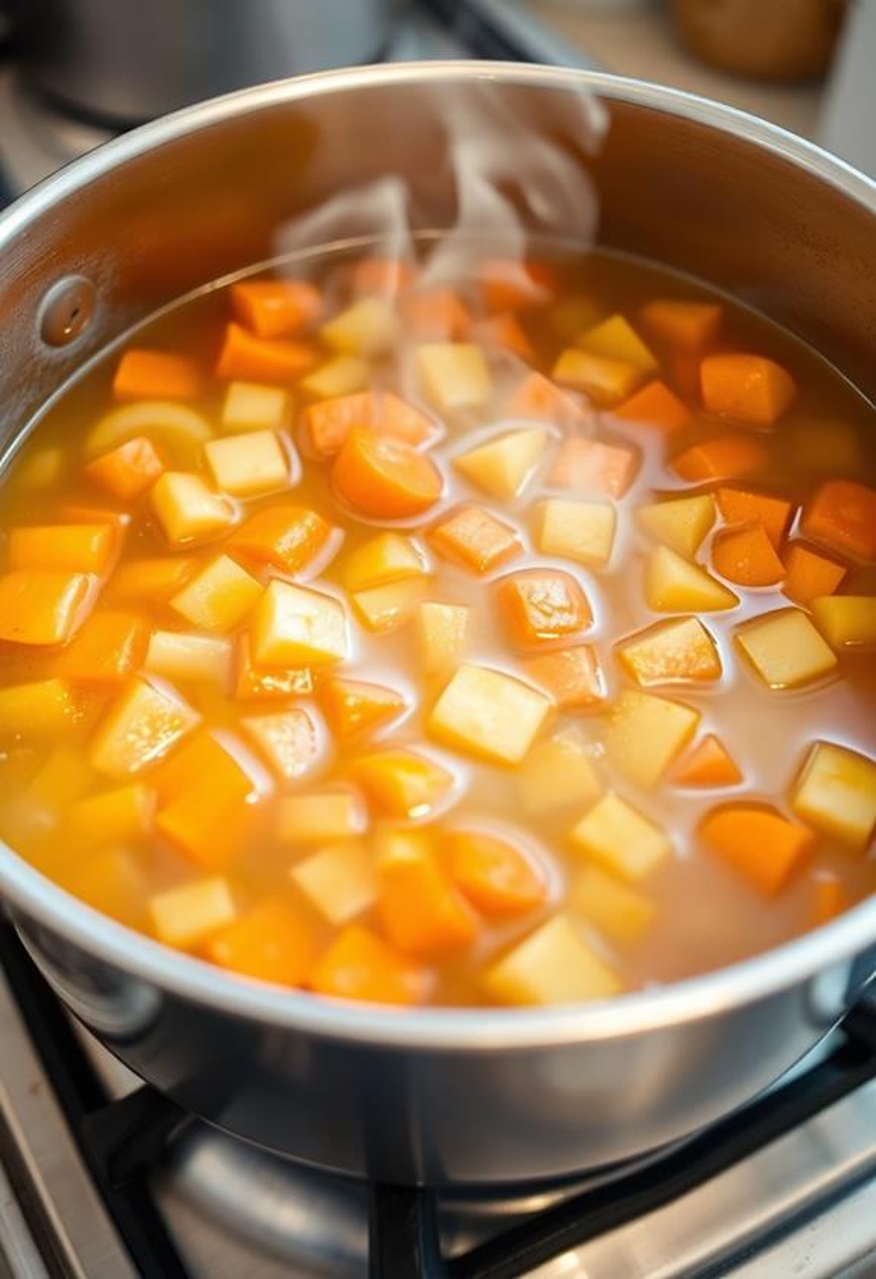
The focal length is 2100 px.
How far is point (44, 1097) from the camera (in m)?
0.412
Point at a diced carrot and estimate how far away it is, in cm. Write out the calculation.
Location: (366, 416)
Endpoints: (302, 425), (427, 417)
Size in pixels = √((427 - 302)² + (425 - 417)²) = 125 px
Real size ≈ 2.9 cm
Depth = focal length · real size / size in pixels = 2100 · 2.9 / 125 = 48.7 cm
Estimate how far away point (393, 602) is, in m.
0.450
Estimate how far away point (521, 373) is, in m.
0.501
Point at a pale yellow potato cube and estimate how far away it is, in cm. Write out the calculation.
Location: (552, 969)
Endpoints: (482, 976), (607, 964)
Size in pixels = √((607 - 482)² + (976 - 964)²) = 126 px
Real size ≈ 2.3 cm
Depth = focal length · real size / size in pixels = 2100 · 2.3 / 126 = 38.3 cm
